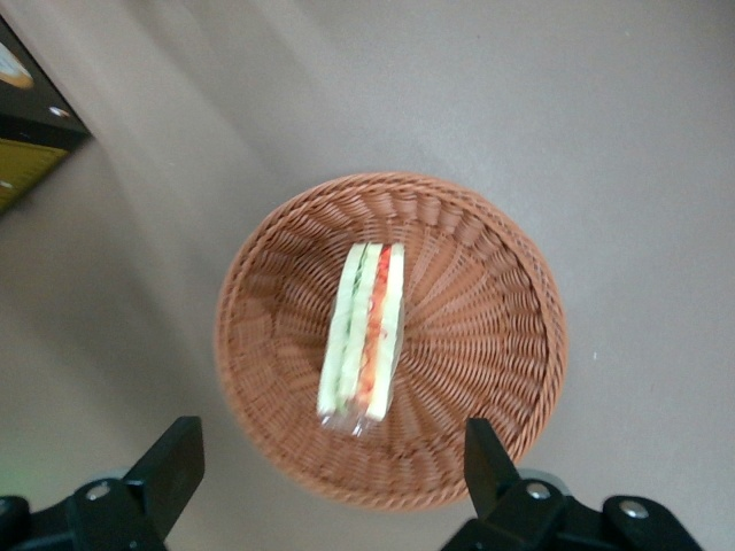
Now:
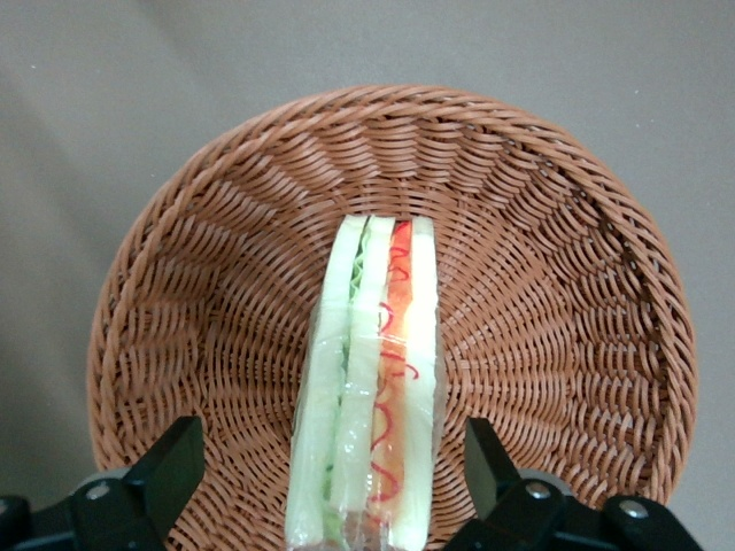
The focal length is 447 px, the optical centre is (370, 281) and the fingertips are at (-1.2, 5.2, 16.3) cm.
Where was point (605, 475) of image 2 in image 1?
[521, 398]
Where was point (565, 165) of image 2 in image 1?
[478, 214]
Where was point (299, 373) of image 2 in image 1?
[325, 336]
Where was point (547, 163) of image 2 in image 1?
[468, 211]
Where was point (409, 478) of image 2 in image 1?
[376, 384]
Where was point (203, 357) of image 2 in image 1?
[275, 329]
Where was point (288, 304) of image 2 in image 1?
[322, 296]
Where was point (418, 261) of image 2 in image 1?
[392, 272]
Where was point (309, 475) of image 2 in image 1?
[328, 383]
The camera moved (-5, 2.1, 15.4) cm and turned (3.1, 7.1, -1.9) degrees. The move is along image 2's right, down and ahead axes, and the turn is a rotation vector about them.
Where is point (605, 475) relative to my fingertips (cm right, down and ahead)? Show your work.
In image 1: (521, 398)
Lens distortion: small
Corrected for the turn = (521, 398) rotated by (-3.1, -7.1, 1.9) degrees = (459, 424)
Disparity in x = 459 − 605 = -146 px
Pixels from centre = 459 − 370 = 89 px
Depth = (focal length × move right − pixels from centre × move ahead) / disparity = (447 × (-5) − 89 × 15.4) / (-146) = (-2235 − 1370.6) / (-146) = -3605.6 / (-146) = 24.7 cm
Right of the camera ≈ 13.1 cm
Down from the camera ≈ 10.9 cm
From the fingertips = (right, down, depth) − fingertips = (13.1, 10.9, 24.7) − (-1.2, 5.2, 16.3) = (14.3, 5.7, 8.4) cm
Between the fingers? no
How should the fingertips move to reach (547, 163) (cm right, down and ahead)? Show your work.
In image 1: (468, 211)
Lens distortion: small
Corrected for the turn = (468, 211) rotated by (-3.1, -7.1, 1.9) degrees = (413, 239)
Disparity in x = 413 − 547 = -134 px
Pixels from centre = 413 − 370 = 43 px
Depth = (focal length × move right − pixels from centre × move ahead) / disparity = (447 × (-5) − 43 × 15.4) / (-134) = (-2235 − 662.2) / (-134) = -2897.2 / (-134) = 21.6 cm
Right of the camera = (x − centre x) × depth / focal length = (547 − 370) × 21.6 / 447 = 8.6 cm
Down from the camera = (y − centre y) × depth / focal length = (163 − 281) × 21.6 / 447 = -5.7 cm
From the fingertips = (right, down, depth) − fingertips = (8.6, -5.7, 21.6) − (-1.2, 5.2, 16.3) = (9.8, -10.9, 5.3) cm
Between the fingers? no
